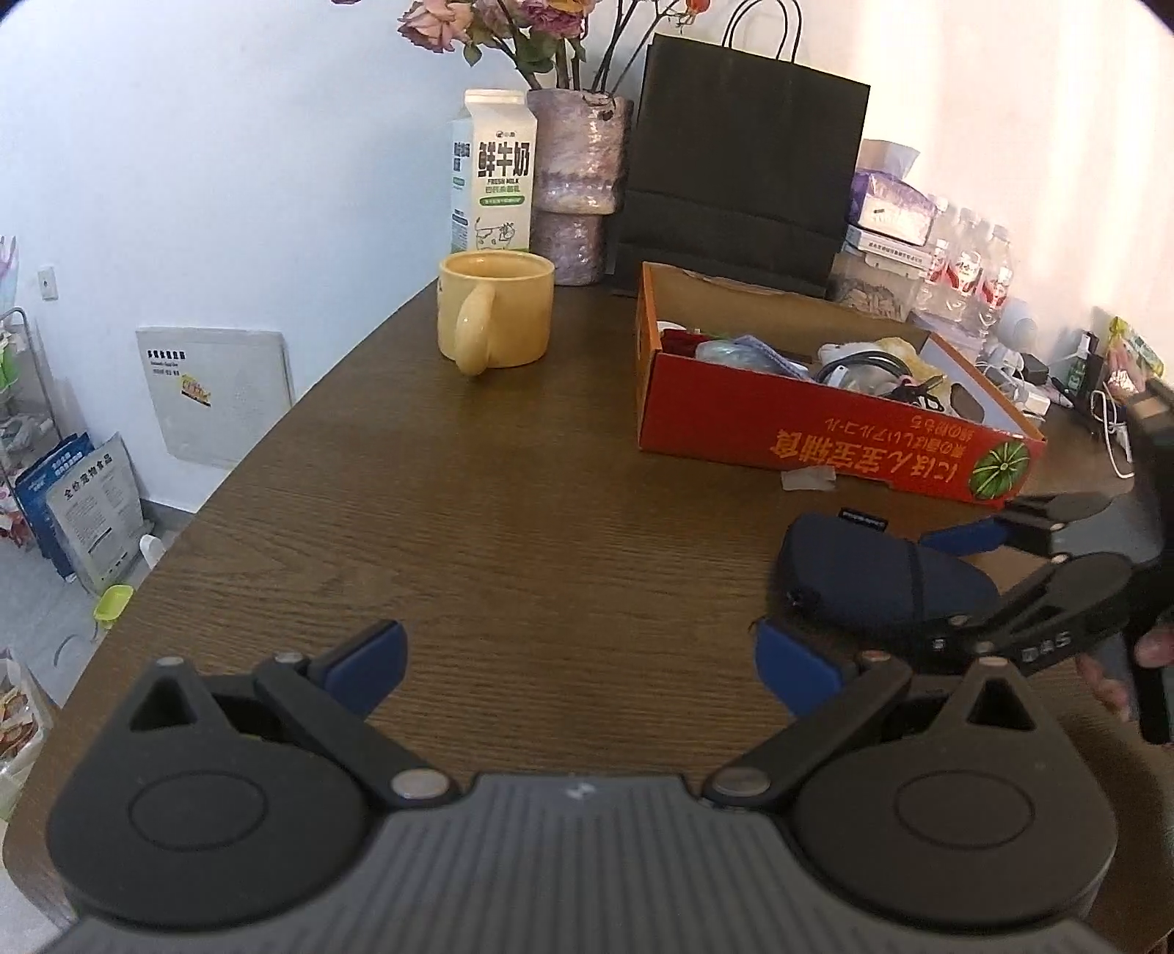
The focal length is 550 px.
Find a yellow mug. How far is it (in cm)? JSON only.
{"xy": [495, 299], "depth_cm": 39.4}
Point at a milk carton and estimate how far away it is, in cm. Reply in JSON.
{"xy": [495, 130], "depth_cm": 47.6}
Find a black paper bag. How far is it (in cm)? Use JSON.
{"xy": [743, 144], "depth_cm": 50.6}
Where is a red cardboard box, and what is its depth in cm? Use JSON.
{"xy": [695, 409], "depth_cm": 33.3}
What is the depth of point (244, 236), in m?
0.730
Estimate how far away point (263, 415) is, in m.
0.937
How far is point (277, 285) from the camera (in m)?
0.781
